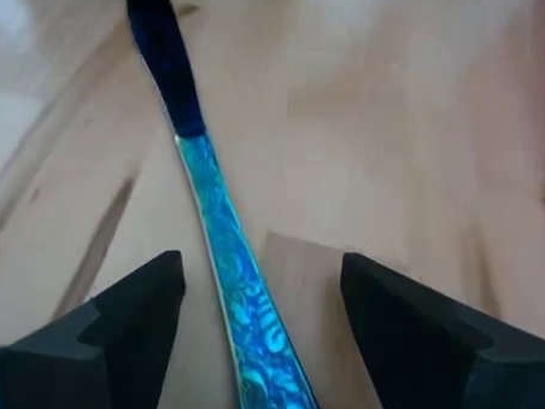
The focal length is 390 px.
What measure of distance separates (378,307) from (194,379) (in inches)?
1.98

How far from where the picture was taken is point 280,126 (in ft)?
0.453

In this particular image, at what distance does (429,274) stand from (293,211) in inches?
1.68

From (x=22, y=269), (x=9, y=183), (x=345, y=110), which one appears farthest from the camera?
(x=345, y=110)

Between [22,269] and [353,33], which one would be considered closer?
[22,269]

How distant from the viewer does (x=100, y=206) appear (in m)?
0.127

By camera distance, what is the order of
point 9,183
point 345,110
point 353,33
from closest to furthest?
point 9,183 → point 345,110 → point 353,33

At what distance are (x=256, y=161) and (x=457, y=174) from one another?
6.8 cm

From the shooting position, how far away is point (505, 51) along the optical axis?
0.576ft

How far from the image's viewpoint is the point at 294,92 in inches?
5.79

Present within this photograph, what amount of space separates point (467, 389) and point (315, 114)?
0.329ft

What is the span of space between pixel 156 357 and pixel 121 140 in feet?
0.292

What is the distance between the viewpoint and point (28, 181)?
4.84 inches

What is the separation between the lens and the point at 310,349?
104 mm

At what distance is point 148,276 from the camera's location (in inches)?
3.30

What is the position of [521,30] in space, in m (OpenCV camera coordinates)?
(0.108, -0.076, 0.184)

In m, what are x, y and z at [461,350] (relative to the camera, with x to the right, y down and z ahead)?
(0.029, 0.023, 0.066)

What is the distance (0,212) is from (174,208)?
5.2 centimetres

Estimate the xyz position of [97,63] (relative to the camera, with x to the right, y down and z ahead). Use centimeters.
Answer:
(-7.0, -5.7, 14.9)

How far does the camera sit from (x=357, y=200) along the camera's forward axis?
0.417 feet

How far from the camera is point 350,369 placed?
4.06 inches

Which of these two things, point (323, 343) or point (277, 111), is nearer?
point (323, 343)
